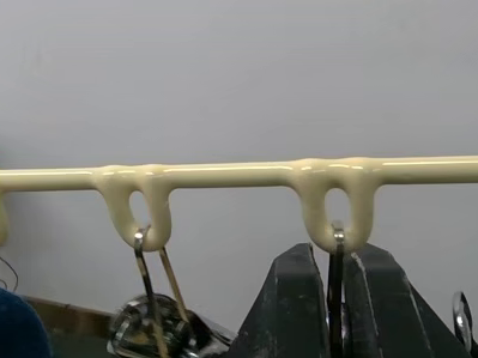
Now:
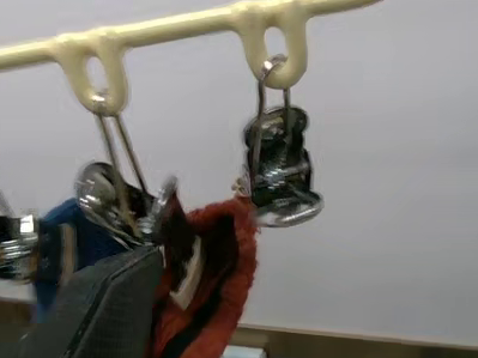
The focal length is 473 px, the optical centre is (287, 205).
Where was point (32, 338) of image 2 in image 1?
on the gripper
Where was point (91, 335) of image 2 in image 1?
on the gripper
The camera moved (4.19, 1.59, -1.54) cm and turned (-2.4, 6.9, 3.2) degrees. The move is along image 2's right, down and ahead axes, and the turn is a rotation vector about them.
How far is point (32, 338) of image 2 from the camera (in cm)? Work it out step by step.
In image 1: it moves with the camera, so can't triangulate
Estimated depth ≈ 6.8 cm
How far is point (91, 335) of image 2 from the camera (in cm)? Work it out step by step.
In image 1: it moves with the camera, so can't triangulate
Estimated depth ≈ 6.9 cm
